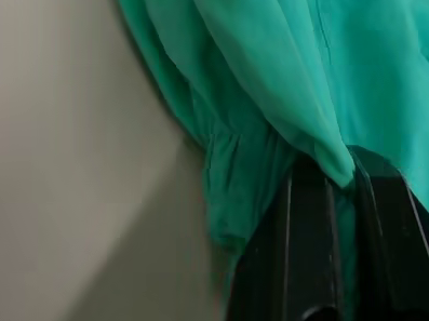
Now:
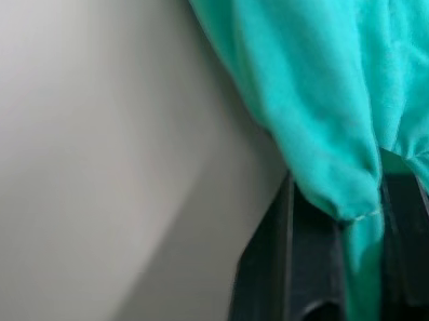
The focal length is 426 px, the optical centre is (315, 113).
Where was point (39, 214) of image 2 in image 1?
[66, 107]
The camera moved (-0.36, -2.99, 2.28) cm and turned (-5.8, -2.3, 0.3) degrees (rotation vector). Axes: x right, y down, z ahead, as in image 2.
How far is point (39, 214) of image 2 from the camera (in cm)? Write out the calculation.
In image 1: (66, 107)
Lens distortion: too large to triangulate
Depth ≈ 7.8 cm
